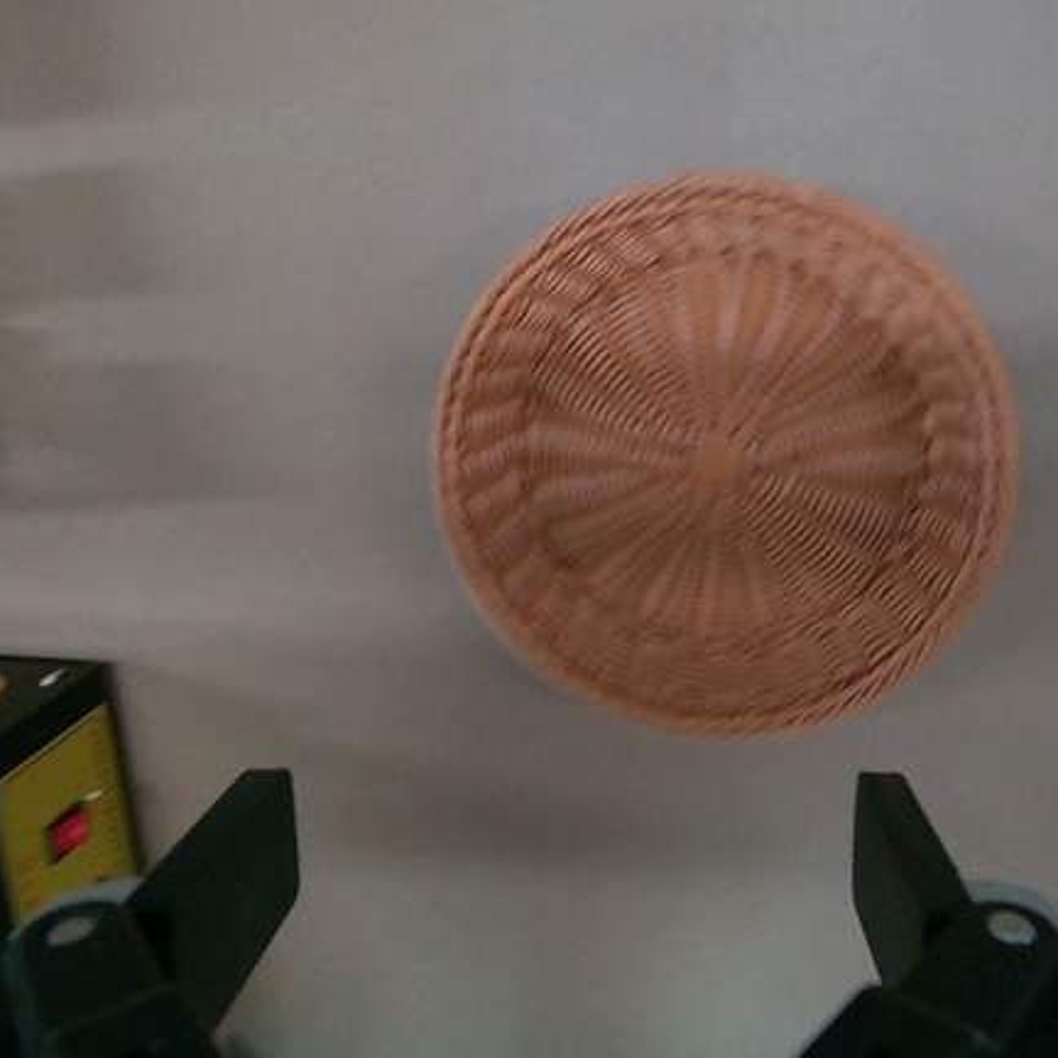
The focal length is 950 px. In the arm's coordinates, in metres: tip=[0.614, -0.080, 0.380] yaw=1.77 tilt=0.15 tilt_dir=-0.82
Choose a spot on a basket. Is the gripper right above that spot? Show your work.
Basket: at (726, 454)
Spot straight below the gripper: (713, 417)
Gap right in the image ≈ 0.007 m
Gap up in the image ≈ -0.021 m
Image right, in the arm's axes = (cos(yaw), sin(yaw)) = (cos(1.77), sin(1.77)) = (-0.198, 0.980)
Image up, in the arm's axes = (-sin(yaw), cos(yaw)) = (-0.980, -0.198)
Move = gap right · image right + gap up · image up = 0.007 · (-0.198, 0.980) + (-0.021) · (-0.980, -0.198) = (0.019, 0.011) m
Target = tip + move = (0.614, -0.080) + (0.019, 0.011) = (0.633, -0.069) m
Distance to move = √(0.019² + 0.011²) = 0.022 m
Lined up (within 0.02 m)? 0.022 ≥ 0.02, so no
